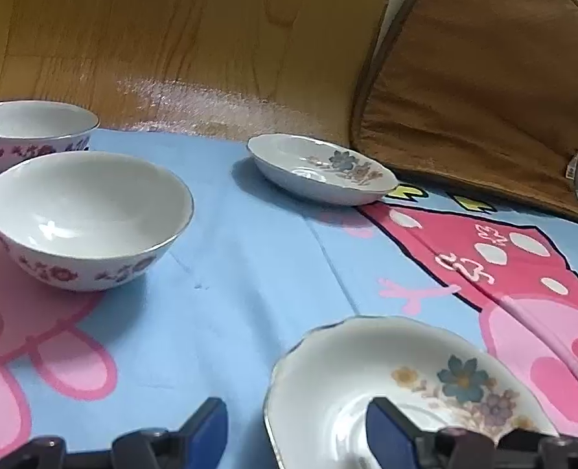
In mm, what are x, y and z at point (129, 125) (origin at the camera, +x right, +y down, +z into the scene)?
(-139, -99, 402)

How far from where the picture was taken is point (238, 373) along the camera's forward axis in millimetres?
180

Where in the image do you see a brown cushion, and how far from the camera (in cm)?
(481, 59), 48.4 cm

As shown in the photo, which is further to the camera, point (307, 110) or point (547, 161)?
point (547, 161)

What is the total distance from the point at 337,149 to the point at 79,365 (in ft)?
0.98

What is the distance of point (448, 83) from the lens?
0.49 m

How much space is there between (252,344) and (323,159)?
240 mm

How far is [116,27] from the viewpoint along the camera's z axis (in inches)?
15.45

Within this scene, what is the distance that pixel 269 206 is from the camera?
31.4 cm

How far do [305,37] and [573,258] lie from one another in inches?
13.01

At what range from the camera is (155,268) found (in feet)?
0.73

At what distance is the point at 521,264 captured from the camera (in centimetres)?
34.4

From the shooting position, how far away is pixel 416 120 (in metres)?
0.51

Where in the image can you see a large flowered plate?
(358, 403)

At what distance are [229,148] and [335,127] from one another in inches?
5.85

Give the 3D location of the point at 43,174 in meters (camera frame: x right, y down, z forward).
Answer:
(-0.116, -0.031, 0.208)

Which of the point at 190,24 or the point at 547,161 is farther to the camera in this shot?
the point at 547,161

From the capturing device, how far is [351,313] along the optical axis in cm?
23.2

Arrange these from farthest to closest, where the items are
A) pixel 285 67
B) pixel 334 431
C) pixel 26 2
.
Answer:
pixel 285 67, pixel 26 2, pixel 334 431
